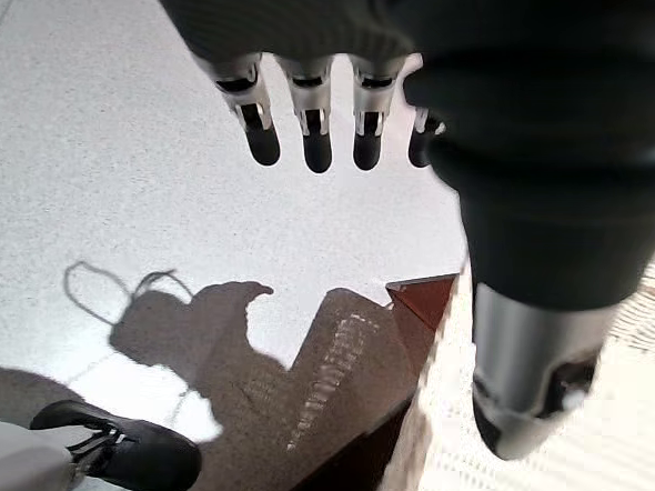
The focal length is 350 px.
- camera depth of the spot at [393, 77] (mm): 143
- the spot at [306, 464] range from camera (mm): 484
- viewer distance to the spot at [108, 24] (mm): 616
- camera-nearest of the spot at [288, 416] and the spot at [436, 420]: spot at [436, 420]
